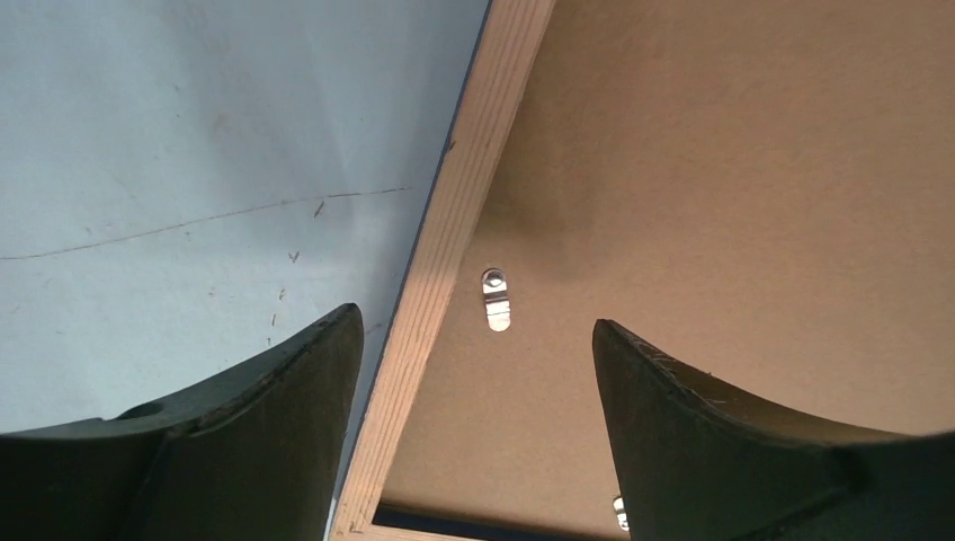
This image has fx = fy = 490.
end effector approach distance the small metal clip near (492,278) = 2.5 centimetres.
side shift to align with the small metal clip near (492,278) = Right 0.6 centimetres.
